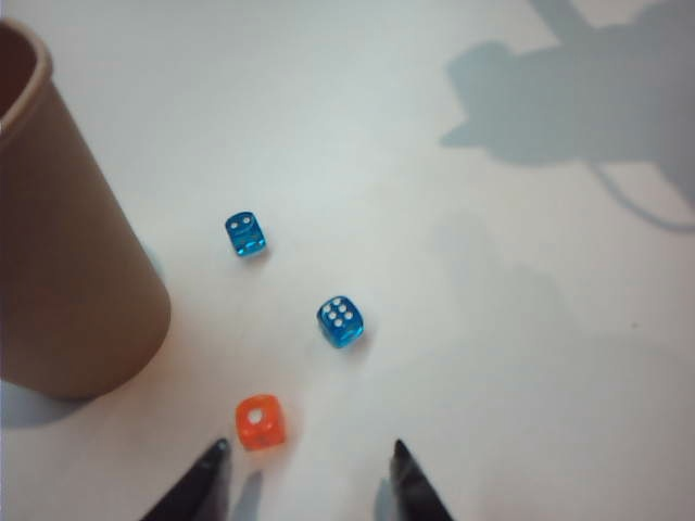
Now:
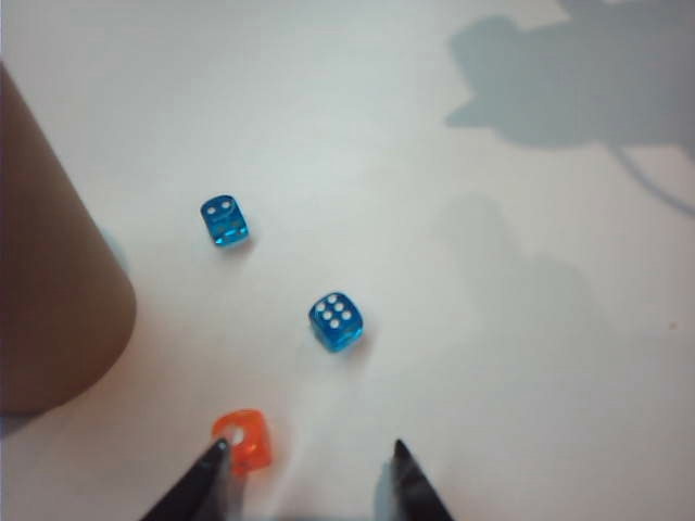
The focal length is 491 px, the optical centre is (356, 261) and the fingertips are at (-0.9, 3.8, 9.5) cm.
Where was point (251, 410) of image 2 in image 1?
[268, 395]
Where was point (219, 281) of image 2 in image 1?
[241, 287]
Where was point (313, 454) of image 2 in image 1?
[319, 437]
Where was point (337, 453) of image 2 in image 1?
[340, 434]
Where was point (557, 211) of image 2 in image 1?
[539, 224]
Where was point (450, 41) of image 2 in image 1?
[448, 67]
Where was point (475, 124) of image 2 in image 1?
[468, 144]
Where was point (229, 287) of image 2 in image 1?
[249, 291]
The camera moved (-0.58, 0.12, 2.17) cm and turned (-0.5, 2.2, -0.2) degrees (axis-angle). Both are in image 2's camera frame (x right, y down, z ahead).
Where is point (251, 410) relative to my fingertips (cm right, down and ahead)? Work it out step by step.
Match in image 1: (268, 395)
Lens distortion: small
Without the rotation = (268, 395) rotated by (0.5, -2.2, 0.2) degrees = (248, 391)
Disparity in y = 391 - 410 = -19 px
Pixels from centre = 391 - 261 = 130 px
Depth = (focal length * move down - pixels from centre * move ahead) / disparity = (491 * 0.12 - 130 * 2.17) / (-19) = (58.92 - 282.1) / (-19) = -223.18 / (-19) = 11.7 cm
Right of the camera = (x - centre x) * depth / focal length = (251 - 356) * 11.7 / 491 = -2.5 cm
Down from the camera = (y - centre y) * depth / focal length = (410 - 261) * 11.7 / 491 = 3.6 cm
Offset = (right, down, depth) - fingertips = (-2.5, 3.6, 11.7) - (-0.9, 3.8, 9.5) = (-1.6, -0.2, 2.2) cm
Is that point where the fingertips would close? no
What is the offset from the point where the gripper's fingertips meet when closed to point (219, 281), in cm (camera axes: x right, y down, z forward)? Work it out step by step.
Match in image 1: (241, 287)
Lens distortion: small
Without the rotation = (241, 287) rotated by (0.5, -2.2, 0.2) degrees = (221, 283)
Disparity in x = 221 - 219 = 2 px, too small to triangulate
Depth: about 15.6 cm
Right of the camera = (x - centre x) * depth / focal length = (219 - 356) * 15.6 / 491 = -4.4 cm
Down from the camera = (y - centre y) * depth / focal length = (281 - 261) * 15.6 / 491 = 0.6 cm
Offset = (right, down, depth) - fingertips = (-4.4, 0.6, 15.6) - (-0.9, 3.8, 9.5) = (-3.5, -3.2, 6.1) cm
Is that point where the fingertips would close? no
